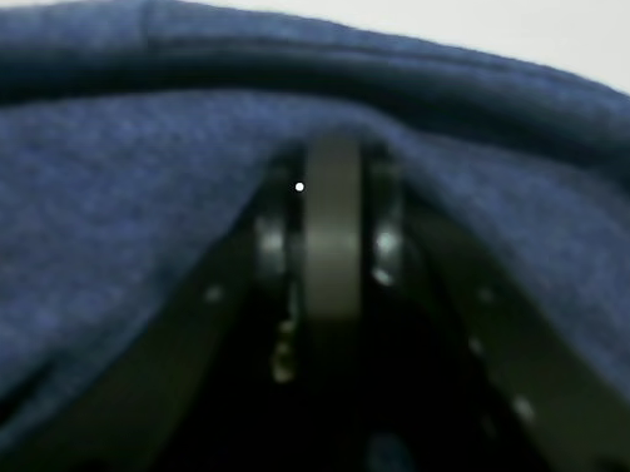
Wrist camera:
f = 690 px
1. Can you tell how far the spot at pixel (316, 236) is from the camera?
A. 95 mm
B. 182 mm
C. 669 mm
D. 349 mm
A.
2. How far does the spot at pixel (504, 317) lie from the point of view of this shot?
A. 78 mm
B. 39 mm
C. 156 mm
A.
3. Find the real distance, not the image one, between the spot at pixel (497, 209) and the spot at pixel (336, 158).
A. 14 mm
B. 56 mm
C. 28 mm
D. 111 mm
C.
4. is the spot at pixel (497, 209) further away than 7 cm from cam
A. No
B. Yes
B.
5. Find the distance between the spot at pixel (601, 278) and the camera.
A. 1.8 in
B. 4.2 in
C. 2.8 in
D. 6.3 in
B.
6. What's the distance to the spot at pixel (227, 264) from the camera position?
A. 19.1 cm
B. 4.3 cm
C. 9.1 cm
C.
